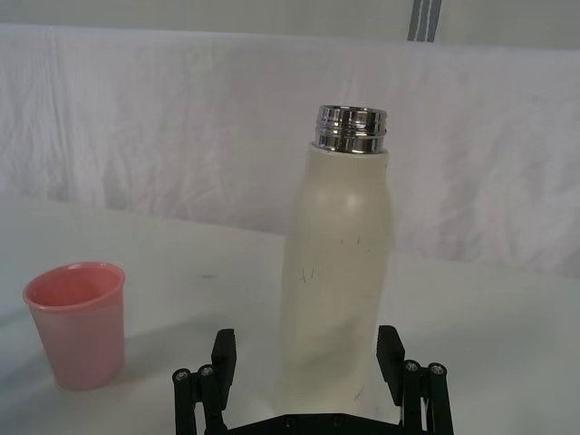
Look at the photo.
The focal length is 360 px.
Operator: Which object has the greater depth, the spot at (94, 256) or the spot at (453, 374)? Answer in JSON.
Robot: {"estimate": "spot at (94, 256)"}
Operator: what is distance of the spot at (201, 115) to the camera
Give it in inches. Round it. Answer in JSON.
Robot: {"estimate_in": 25}
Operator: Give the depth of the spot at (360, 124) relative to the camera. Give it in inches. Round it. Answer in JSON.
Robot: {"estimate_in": 7}
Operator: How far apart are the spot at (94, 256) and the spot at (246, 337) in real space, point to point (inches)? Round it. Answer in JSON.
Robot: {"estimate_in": 11}
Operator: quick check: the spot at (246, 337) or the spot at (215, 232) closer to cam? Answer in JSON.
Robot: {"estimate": "spot at (246, 337)"}
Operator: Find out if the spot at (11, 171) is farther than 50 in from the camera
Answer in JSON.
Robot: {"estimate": false}
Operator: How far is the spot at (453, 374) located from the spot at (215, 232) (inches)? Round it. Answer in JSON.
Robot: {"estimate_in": 16}
